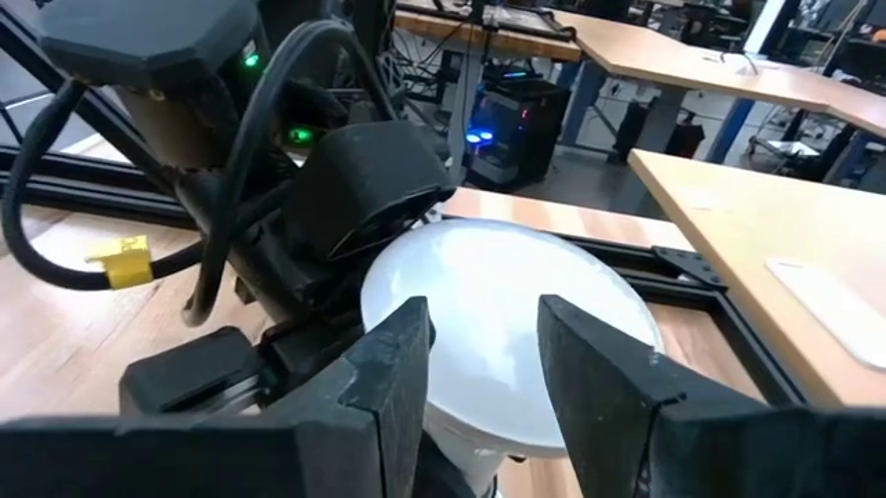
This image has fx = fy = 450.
Q: How far must the fingertips go to be at the white cone-shaped lamp shade, in centimeters? Round it. Just the number.
A: 3
